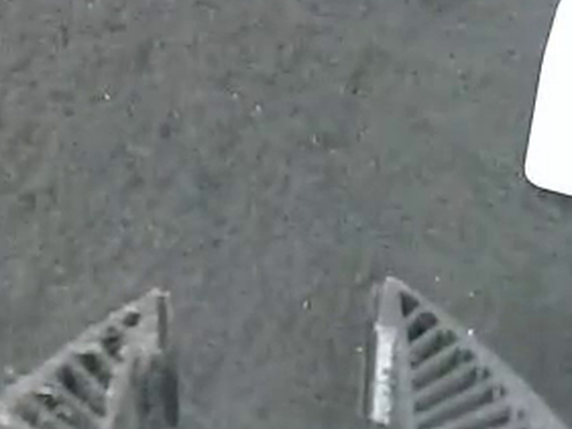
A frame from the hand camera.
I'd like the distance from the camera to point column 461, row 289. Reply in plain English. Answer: From where the picture was taken, point column 461, row 289 is about 18.1 cm away.
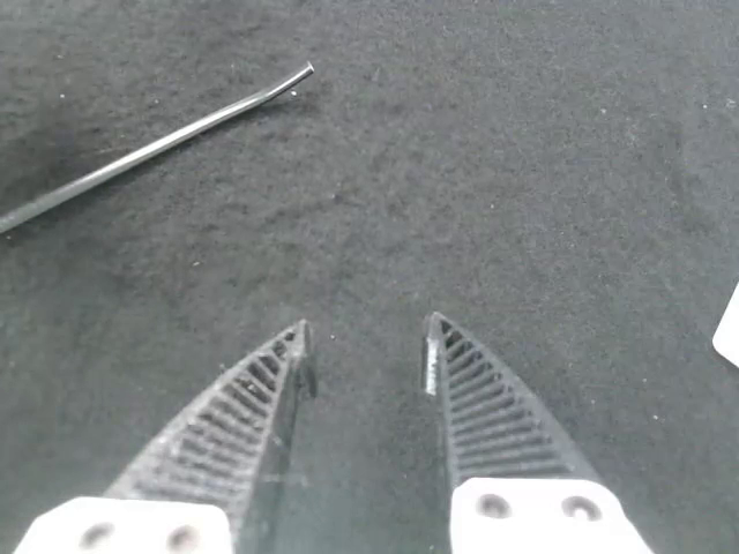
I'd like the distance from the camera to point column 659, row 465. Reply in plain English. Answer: From where the picture was taken, point column 659, row 465 is about 16.7 cm away.
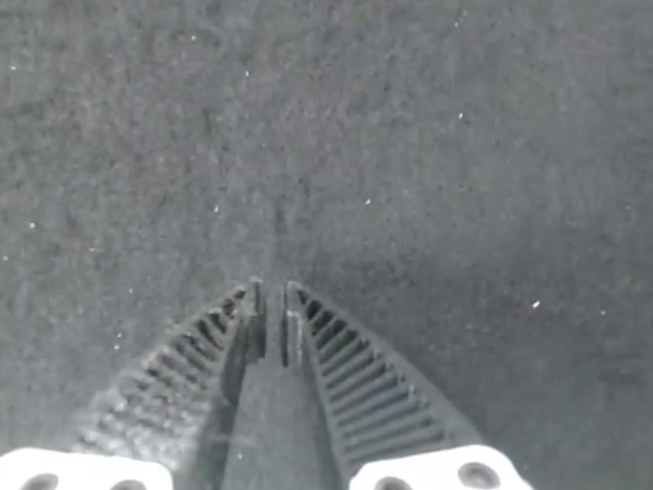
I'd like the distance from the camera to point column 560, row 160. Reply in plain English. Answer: From where the picture was taken, point column 560, row 160 is about 14.2 cm away.
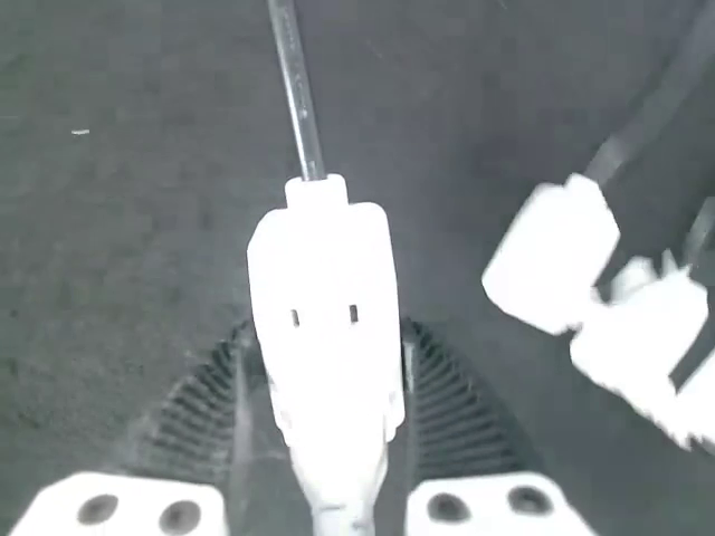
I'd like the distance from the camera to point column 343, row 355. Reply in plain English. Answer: From where the picture was taken, point column 343, row 355 is about 12.0 cm away.
